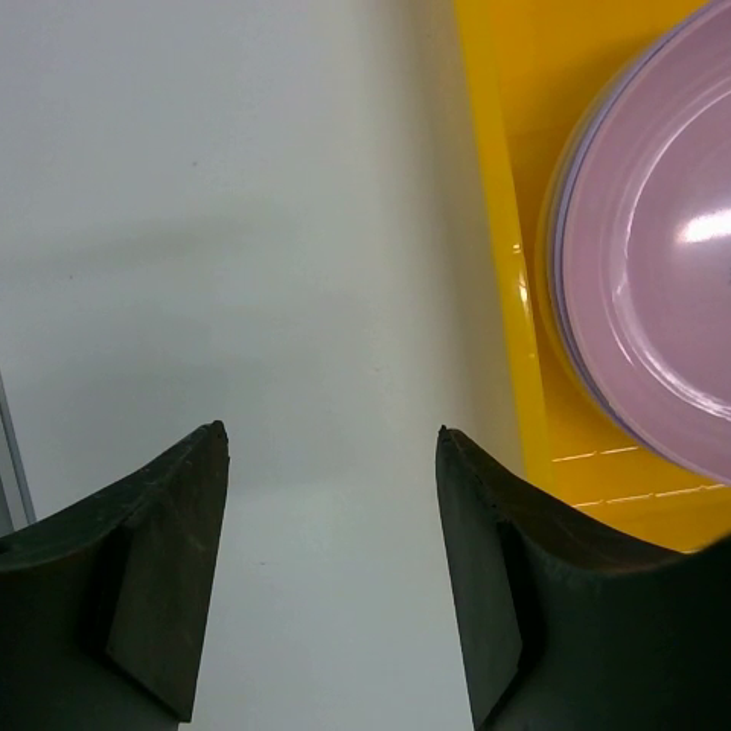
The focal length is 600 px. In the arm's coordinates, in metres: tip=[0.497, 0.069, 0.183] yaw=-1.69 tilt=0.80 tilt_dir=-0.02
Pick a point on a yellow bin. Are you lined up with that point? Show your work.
Yellow bin: pixel (541, 57)
Spot straight below the gripper: (379, 378)
Offset right in the image ≈ 0.079 m
Offset up in the image ≈ 0.155 m
Image right, in the arm's axes = (cos(yaw), sin(yaw)) = (cos(-1.69), sin(-1.69)) = (-0.119, -0.993)
Image up, in the arm's axes = (-sin(yaw), cos(yaw)) = (0.993, -0.119)
Move = offset right * image right + offset up * image up = 0.079 * (-0.119, -0.993) + 0.155 * (0.993, -0.119) = (0.145, -0.097) m
New position = tip + move = (0.497, 0.069) + (0.145, -0.097) = (0.642, -0.028) m
Length of the move = sqrt(0.145^2 + (-0.097)^2) = 0.174 m
Lined up (within 0.02 m)? 0.174 >= 0.02, so no
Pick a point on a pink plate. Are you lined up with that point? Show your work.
Pink plate: pixel (702, 236)
Spot straight below the gripper: (379, 378)
Offset right in the image ≈ 0.136 m
Offset up in the image ≈ 0.063 m
Image right, in the arm's axes = (cos(yaw), sin(yaw)) = (cos(-1.69), sin(-1.69)) = (-0.119, -0.993)
Image up, in the arm's axes = (-sin(yaw), cos(yaw)) = (0.993, -0.119)
Move = offset right * image right + offset up * image up = 0.136 * (-0.119, -0.993) + 0.063 * (0.993, -0.119) = (0.046, -0.143) m
New position = tip + move = (0.497, 0.069) + (0.046, -0.143) = (0.543, -0.074) m
Length of the move = sqrt(0.046^2 + (-0.143)^2) = 0.150 m
Lined up (within 0.02 m)? 0.150 >= 0.02, so no
